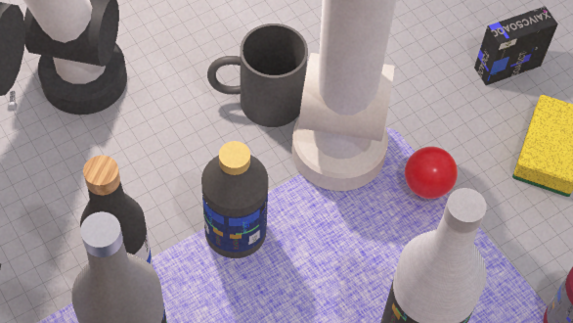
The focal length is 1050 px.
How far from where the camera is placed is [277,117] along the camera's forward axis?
1182 mm

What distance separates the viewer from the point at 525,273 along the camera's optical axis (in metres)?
1.113

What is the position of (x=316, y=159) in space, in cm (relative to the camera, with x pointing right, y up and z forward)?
(3.2, 0.3, 113.6)

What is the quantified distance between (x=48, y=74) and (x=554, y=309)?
1.986 feet

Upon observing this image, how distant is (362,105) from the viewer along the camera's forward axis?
103.8cm

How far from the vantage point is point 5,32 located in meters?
0.832

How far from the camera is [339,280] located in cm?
110.0

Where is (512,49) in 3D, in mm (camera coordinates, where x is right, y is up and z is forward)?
(255, 126, 1193)

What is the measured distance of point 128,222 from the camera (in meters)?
0.947

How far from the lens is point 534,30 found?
1.181 meters

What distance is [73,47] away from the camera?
1106 mm

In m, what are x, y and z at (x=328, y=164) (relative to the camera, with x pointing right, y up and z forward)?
(0.045, -0.004, 1.133)

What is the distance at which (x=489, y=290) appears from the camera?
1.101 m
